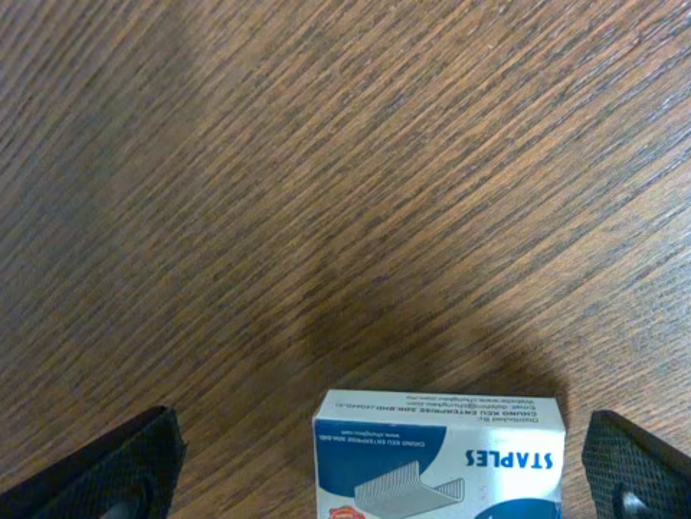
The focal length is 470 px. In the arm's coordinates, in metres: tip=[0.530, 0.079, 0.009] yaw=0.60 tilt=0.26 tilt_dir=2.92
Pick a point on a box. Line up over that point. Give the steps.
Box: at (425, 454)
Going straight down, the gripper lands at: (385, 425)
Gap right in the image ≈ 0.008 m
Gap up in the image ≈ -0.006 m
Image right, in the arm's axes = (cos(yaw), sin(yaw)) = (cos(0.60), sin(0.60)) = (0.825, 0.565)
Image up, in the arm's axes = (-sin(yaw), cos(yaw)) = (-0.565, 0.825)
Move = gap right × image right + gap up × image up = 0.008 × (0.825, 0.565) + (-0.006) × (-0.565, 0.825) = (0.010, 0.000) m
Target = tip + move = (0.530, 0.079) + (0.010, 0.000) = (0.540, 0.079) m
Length of the move = √(0.010² + 0.000²) = 0.010 m
Lined up to begin with (within 0.02 m)? 0.010 < 0.02, so yes
